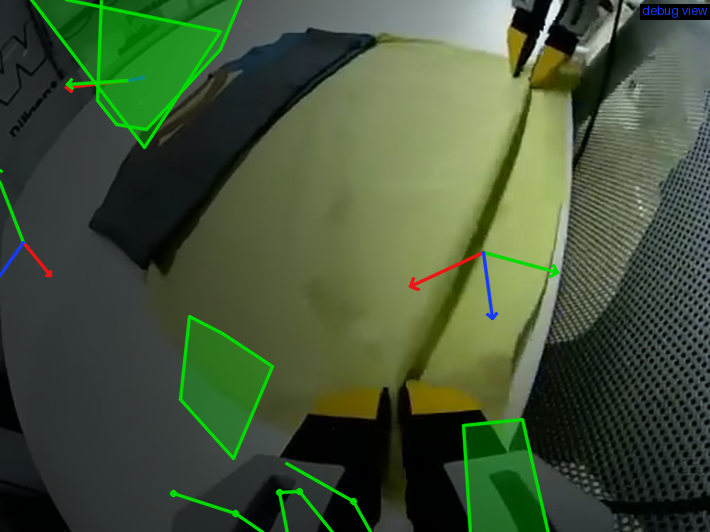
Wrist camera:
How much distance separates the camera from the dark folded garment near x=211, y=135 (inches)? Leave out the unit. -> 9.1
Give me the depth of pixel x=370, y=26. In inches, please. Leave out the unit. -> 12.0
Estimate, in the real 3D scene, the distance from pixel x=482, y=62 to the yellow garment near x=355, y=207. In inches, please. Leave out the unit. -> 8.3
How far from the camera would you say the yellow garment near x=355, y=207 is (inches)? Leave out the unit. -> 6.7
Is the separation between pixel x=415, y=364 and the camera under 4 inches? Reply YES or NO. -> NO.
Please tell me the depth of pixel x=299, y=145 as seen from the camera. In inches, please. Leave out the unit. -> 8.1
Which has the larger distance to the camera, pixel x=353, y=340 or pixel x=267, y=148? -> pixel x=267, y=148
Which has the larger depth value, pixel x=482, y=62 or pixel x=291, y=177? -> pixel x=482, y=62
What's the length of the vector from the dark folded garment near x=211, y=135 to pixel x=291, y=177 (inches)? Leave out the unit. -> 4.4
